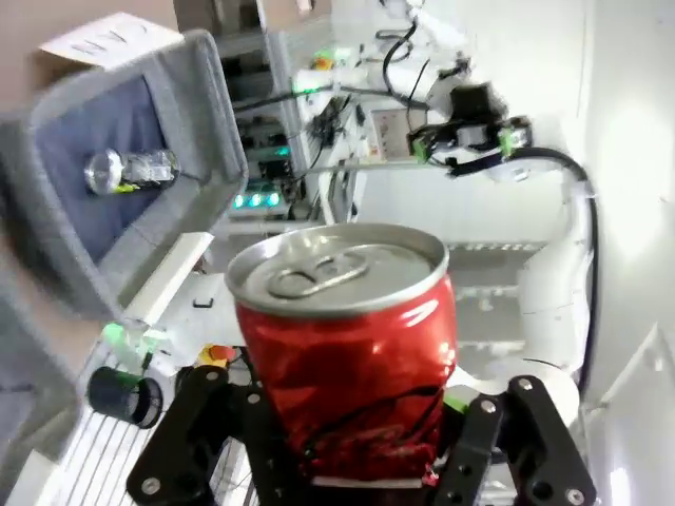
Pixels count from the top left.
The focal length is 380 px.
* **the red can near (349, 347) or the surface at (227, 137) farther away:** the surface at (227, 137)
* **the basket near (212, 116) observed depth:** 49 centimeters
* **depth reading for the surface at (215, 124):** 50 centimeters
* **the surface at (460, 273) distance from lens:** 314 centimeters
* **the surface at (396, 356) z distance from camera:** 9 centimeters
* **depth order the surface at (205, 168) vs the surface at (213, 74) - farther:** the surface at (205, 168)
